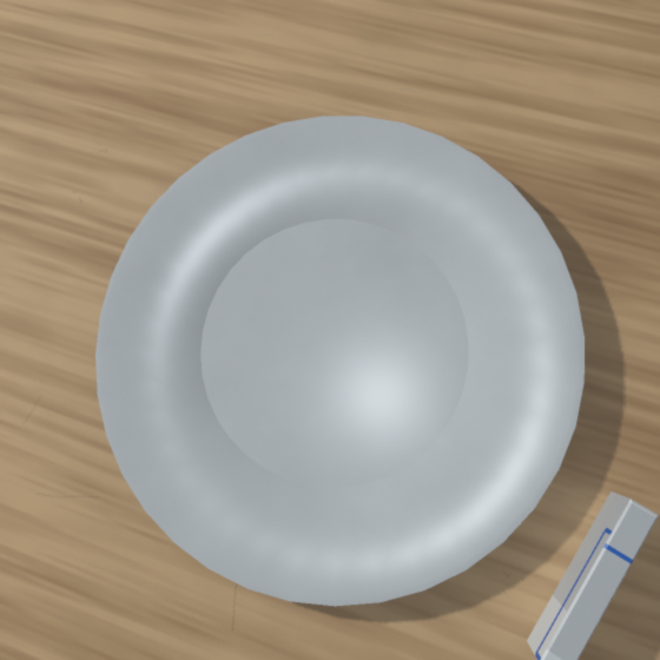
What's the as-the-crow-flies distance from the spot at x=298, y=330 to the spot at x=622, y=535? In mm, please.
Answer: 155
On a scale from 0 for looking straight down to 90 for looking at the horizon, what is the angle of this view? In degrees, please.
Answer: 10
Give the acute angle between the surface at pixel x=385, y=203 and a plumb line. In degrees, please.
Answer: 69
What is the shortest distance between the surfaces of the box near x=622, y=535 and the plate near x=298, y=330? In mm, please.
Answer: 26
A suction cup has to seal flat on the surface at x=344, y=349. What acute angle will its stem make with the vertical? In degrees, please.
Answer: 0
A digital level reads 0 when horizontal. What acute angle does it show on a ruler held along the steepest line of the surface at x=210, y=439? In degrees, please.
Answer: 21
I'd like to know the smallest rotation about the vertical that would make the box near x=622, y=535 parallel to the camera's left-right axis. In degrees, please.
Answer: 59
